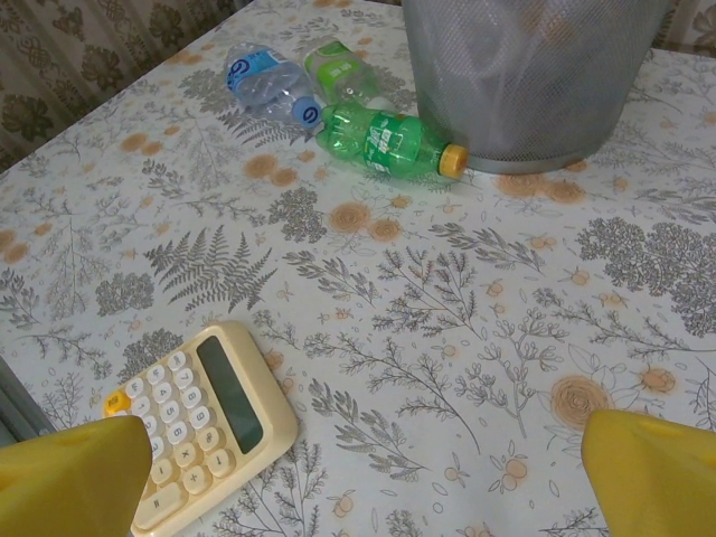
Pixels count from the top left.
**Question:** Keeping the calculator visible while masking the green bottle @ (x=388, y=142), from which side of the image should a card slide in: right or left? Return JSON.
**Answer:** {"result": "right"}

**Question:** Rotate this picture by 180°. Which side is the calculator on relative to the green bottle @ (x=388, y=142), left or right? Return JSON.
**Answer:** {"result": "right"}

